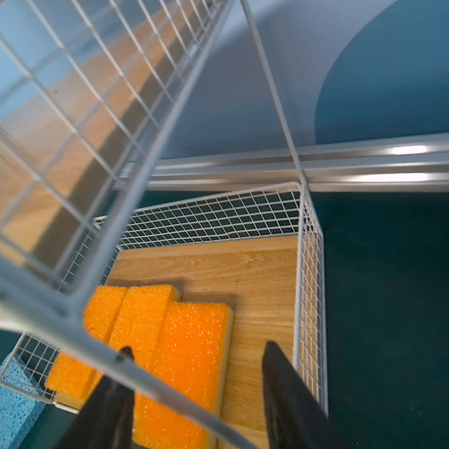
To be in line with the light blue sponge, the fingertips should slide 23 cm left.
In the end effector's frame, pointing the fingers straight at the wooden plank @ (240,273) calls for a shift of 5 cm right and 13 cm down.
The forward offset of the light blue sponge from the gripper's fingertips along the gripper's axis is 15 cm.
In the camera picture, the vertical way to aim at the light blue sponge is down.
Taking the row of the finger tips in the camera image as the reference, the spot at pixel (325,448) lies below it.
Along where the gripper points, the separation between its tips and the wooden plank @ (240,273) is 20 cm.
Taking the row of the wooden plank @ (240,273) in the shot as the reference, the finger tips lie below it.
